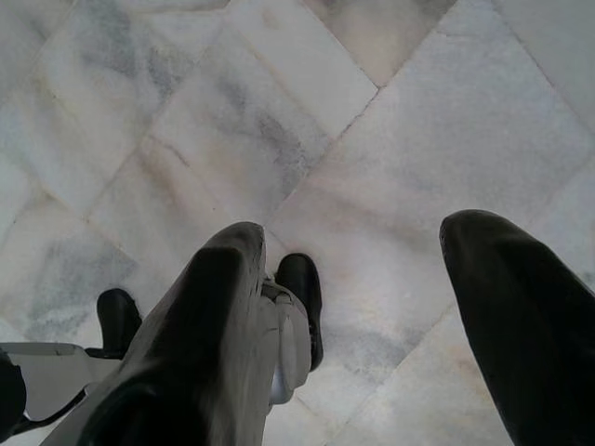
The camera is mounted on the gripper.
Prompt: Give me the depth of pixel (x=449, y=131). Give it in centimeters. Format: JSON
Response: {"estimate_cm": 61.3}

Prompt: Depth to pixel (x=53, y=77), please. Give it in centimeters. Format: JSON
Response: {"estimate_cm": 69.2}

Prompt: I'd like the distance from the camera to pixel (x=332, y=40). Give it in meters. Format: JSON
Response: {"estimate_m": 0.634}

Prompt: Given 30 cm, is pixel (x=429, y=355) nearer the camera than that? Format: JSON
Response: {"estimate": false}

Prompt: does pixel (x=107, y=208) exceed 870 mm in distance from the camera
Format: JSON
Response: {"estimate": false}

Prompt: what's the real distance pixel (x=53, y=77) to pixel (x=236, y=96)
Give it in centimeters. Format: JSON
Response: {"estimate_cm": 35.1}

